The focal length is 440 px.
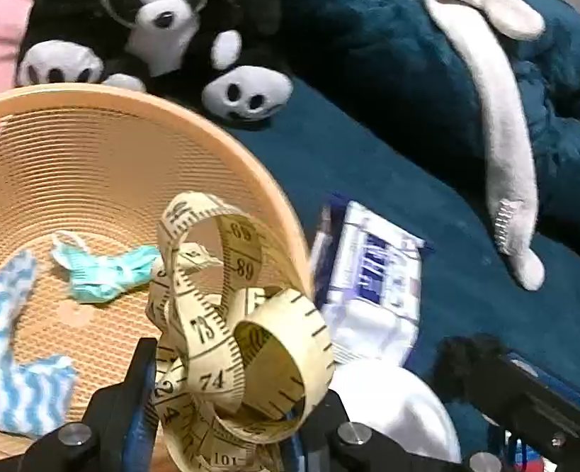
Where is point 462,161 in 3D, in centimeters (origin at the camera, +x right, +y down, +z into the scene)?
(26.9, -11.4, 63.4)

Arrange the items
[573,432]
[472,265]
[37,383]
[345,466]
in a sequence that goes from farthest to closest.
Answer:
[472,265] → [37,383] → [573,432] → [345,466]

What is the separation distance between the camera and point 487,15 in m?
0.58

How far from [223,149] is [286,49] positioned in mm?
416

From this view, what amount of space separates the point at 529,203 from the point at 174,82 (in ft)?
1.74

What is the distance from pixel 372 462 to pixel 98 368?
247 mm

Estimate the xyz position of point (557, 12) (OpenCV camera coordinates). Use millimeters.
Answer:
(535, -421, 645)

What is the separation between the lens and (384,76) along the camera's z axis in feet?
1.93

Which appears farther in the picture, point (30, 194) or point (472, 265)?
point (472, 265)

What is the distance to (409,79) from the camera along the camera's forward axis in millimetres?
577

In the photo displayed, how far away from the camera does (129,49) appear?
404 mm

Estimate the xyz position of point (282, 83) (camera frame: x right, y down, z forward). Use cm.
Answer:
(-0.5, -17.6, 48.5)

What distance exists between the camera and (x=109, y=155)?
31.0cm

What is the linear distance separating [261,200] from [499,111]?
1.496 ft

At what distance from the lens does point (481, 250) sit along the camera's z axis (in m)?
0.60

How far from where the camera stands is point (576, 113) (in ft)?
2.67

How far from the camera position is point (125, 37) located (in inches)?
15.40

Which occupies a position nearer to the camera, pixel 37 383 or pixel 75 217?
pixel 37 383

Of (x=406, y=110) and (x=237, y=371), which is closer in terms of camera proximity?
(x=237, y=371)

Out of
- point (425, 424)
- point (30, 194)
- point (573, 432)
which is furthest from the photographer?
point (30, 194)

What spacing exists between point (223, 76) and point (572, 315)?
0.67 metres

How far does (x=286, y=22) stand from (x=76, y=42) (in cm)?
34.8

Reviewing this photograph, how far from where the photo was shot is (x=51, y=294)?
0.28m
